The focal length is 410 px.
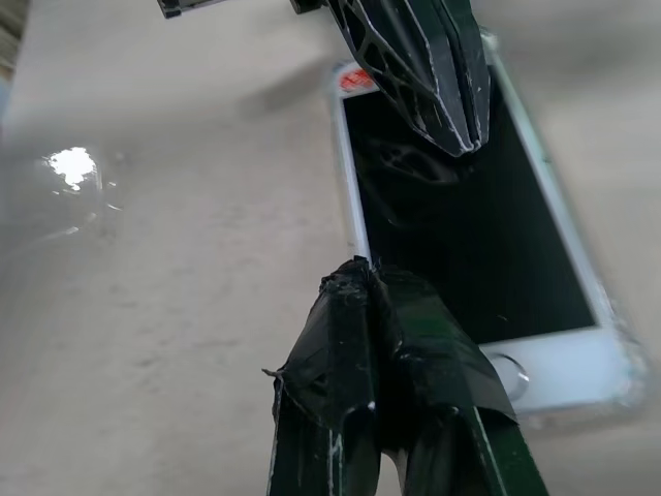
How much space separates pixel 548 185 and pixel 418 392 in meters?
0.080

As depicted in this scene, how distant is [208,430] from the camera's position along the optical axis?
11.0 cm

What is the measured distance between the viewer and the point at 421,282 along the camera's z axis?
8.3 centimetres

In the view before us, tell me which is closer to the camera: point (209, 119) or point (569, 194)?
point (569, 194)

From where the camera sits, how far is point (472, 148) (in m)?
0.112

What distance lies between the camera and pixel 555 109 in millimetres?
121

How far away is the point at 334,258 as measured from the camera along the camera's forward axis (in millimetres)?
120

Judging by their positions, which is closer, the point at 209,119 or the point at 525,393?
the point at 525,393

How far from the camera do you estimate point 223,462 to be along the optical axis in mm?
105

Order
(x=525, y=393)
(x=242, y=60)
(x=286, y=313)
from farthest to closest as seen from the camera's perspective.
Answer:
(x=242, y=60) > (x=286, y=313) > (x=525, y=393)

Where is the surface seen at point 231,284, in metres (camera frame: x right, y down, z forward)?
(-0.029, 0.011, 0.125)

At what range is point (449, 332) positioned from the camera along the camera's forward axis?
2.66 inches

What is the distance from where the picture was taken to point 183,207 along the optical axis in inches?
5.48

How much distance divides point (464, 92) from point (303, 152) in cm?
5.4

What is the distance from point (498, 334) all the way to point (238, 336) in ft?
0.230

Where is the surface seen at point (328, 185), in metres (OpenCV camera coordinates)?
(0.001, -0.020, 0.129)

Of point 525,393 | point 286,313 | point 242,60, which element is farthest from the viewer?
point 242,60

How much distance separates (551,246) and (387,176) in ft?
0.158

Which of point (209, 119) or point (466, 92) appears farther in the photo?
point (209, 119)

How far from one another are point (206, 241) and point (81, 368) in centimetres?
5.4

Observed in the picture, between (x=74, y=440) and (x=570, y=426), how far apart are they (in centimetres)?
12.9

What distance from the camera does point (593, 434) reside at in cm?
8.7

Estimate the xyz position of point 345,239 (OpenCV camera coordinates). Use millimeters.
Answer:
(6, -3, 121)
